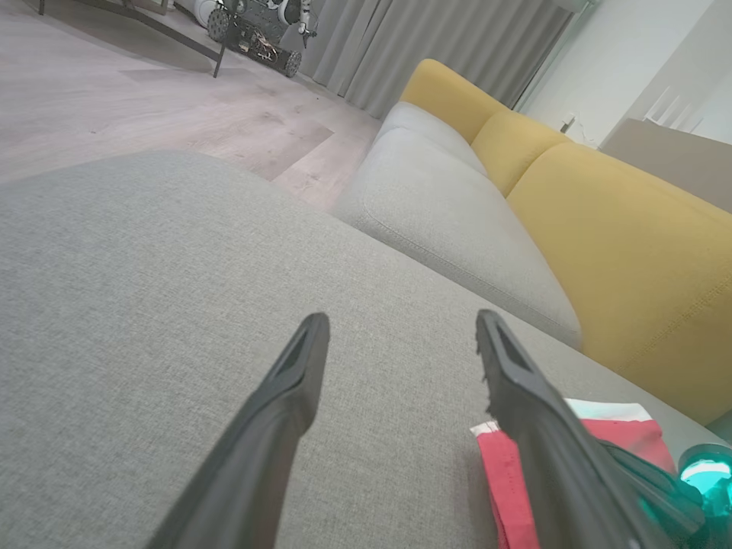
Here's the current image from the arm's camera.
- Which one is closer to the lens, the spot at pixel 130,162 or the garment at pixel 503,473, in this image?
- the garment at pixel 503,473
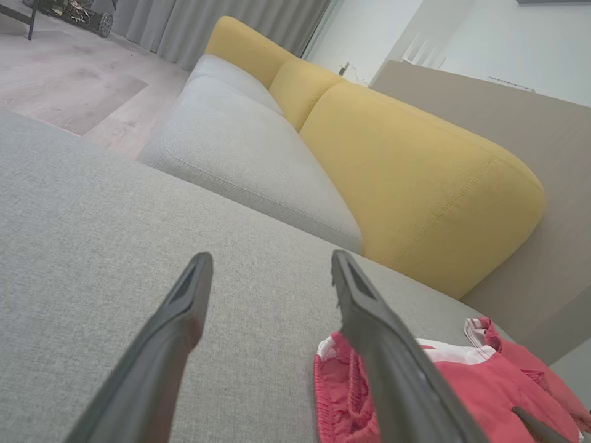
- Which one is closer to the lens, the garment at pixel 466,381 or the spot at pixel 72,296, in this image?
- the spot at pixel 72,296
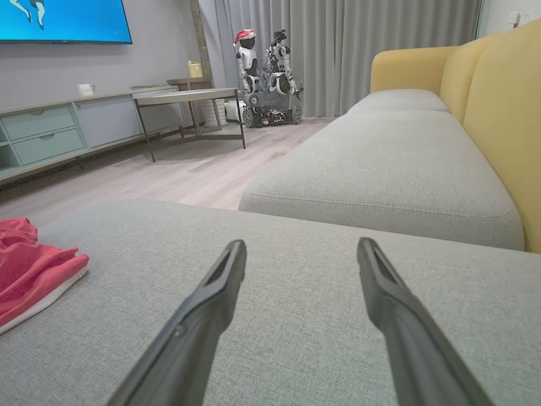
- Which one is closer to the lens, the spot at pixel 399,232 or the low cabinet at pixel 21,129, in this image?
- the spot at pixel 399,232
